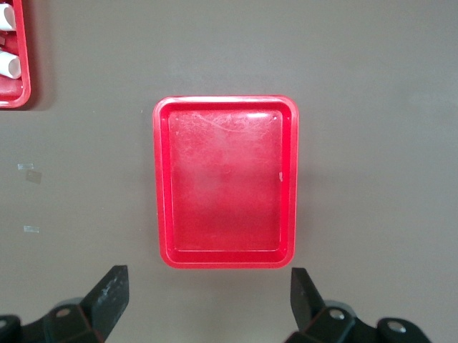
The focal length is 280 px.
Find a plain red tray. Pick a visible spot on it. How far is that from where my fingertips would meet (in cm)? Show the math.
Where the fingertips would meet: pixel (212, 273), depth ≈ 16.4 cm
Plain red tray: pixel (226, 149), depth ≈ 54.3 cm
Forward = object depth − fingertip depth = 54.3 − 16.4 = 37.9 cm
Right of the fingertips ≈ 0.2 cm
Down from the fingertips ≈ -10.5 cm
Total distance = √(forward² + right² + down²) = √(37.9² + 0.2² + (-10.5)²) = 39.3 cm
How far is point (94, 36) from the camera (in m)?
0.516
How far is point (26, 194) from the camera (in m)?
0.564
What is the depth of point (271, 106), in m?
0.514
